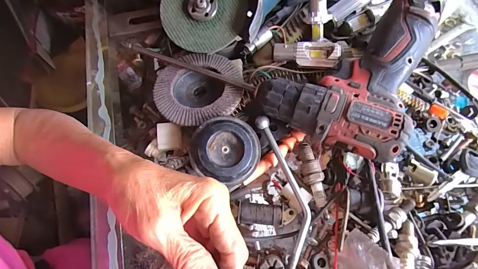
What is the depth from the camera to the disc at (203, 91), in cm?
31.7
